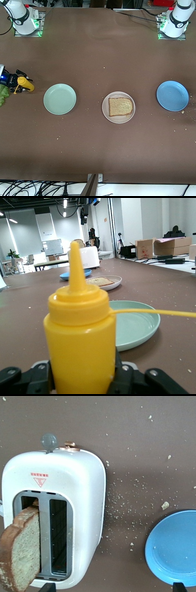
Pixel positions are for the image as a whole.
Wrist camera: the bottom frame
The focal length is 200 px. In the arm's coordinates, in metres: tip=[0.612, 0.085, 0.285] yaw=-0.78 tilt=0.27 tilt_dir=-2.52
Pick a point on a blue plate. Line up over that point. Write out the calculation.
Blue plate: pixel (189, 548)
Going straight down, the gripper lands at: (128, 494)
Error right in the image ≈ 0.144 m
Error up in the image ≈ -0.132 m
Image right, in the arm's axes = (cos(yaw), sin(yaw)) = (cos(-0.78), sin(-0.78)) = (0.711, -0.703)
Image up, in the arm's axes = (-sin(yaw), cos(yaw)) = (0.703, 0.711)
Move = error right · image right + error up · image up = 0.144 · (0.711, -0.703) + (-0.132) · (0.703, 0.711) = (0.010, -0.195) m
New position = tip + move = (0.612, 0.085) + (0.010, -0.195) = (0.622, -0.110) m
Distance to move = √(0.010² + (-0.195)²) = 0.195 m
Already lined up (within 0.02 m)? 0.195 ≥ 0.02, so no
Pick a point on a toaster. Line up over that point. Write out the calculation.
Toaster: pixel (64, 484)
Going straight down, the gripper lands at: (128, 494)
Error right in the image ≈ -0.080 m
Error up in the image ≈ 0.060 m
Image right, in the arm's axes = (cos(yaw), sin(yaw)) = (cos(-0.78), sin(-0.78)) = (0.711, -0.703)
Image up, in the arm's axes = (-sin(yaw), cos(yaw)) = (0.703, 0.711)
Move = error right · image right + error up · image up = -0.080 · (0.711, -0.703) + 0.060 · (0.703, 0.711) = (-0.015, 0.099) m
New position = tip + move = (0.612, 0.085) + (-0.015, 0.099) = (0.597, 0.184) m
Distance to move = √((-0.015)² + 0.099²) = 0.100 m
Already lined up (within 0.02 m)? 0.100 ≥ 0.02, so no
